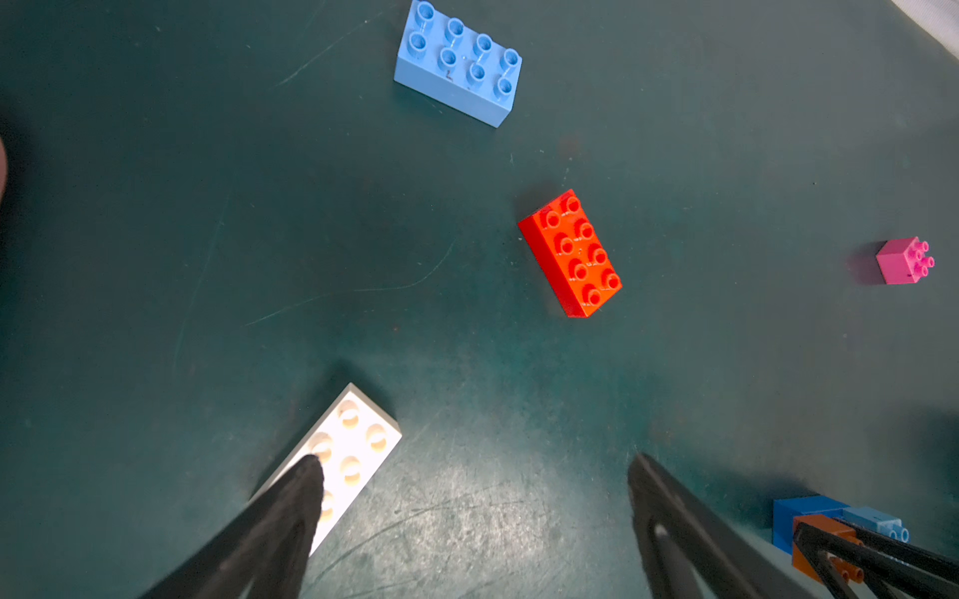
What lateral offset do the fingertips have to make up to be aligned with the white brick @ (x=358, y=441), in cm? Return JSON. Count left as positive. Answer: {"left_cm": 5.1}
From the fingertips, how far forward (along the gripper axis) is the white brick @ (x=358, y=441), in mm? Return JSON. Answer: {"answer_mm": 40}
